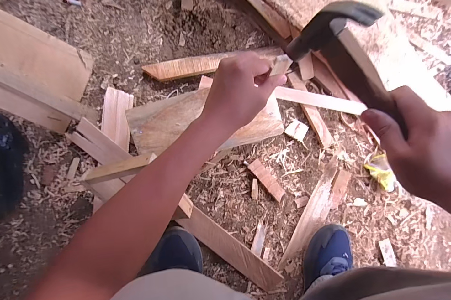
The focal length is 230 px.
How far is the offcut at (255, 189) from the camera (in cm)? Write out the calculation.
Edges: (255, 178), (254, 200)
Actual size ≈ 5.2 cm
Size in the image = √((255 − 254)² + (200 − 178)²) = 22 px
Depth = focal length × actual size ÷ size in the image = 230 × 5.2 ÷ 22 = 54.4 cm
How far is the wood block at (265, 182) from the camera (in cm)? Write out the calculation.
Edges: (251, 162), (282, 198)
Actual size ≈ 11.4 cm
Size in the image = √((282 − 251)² + (198 − 162)²) = 48 px
Depth = focal length × actual size ÷ size in the image = 230 × 11.4 ÷ 48 = 54.6 cm
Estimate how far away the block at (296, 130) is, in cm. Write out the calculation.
Edges: (288, 125), (305, 135)
Actual size ≈ 5.0 cm
Size in the image = √((305 − 288)² + (135 − 125)²) = 20 px
Depth = focal length × actual size ÷ size in the image = 230 × 5.0 ÷ 20 = 57.5 cm
